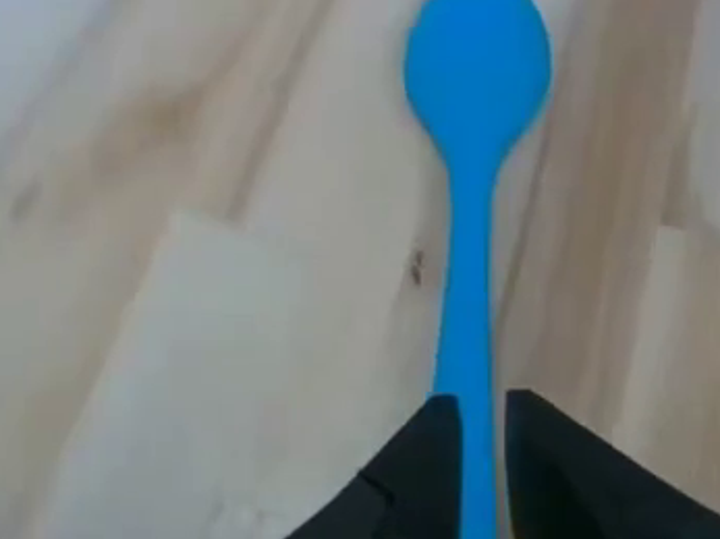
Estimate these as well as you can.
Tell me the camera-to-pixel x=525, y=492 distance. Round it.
8 centimeters
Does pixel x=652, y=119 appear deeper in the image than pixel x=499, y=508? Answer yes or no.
yes
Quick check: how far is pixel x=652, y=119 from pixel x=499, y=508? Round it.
12 centimeters
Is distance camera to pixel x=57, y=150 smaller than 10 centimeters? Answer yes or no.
no
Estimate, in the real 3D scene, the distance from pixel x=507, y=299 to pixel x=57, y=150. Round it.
14 centimeters
